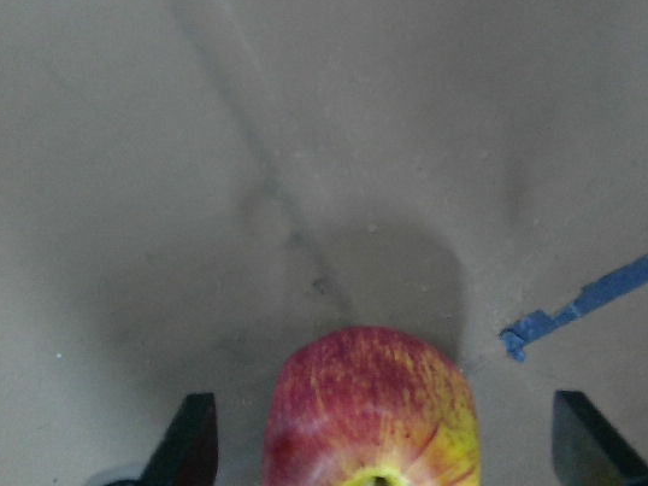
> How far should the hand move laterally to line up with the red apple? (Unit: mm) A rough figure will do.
Left 4 millimeters.
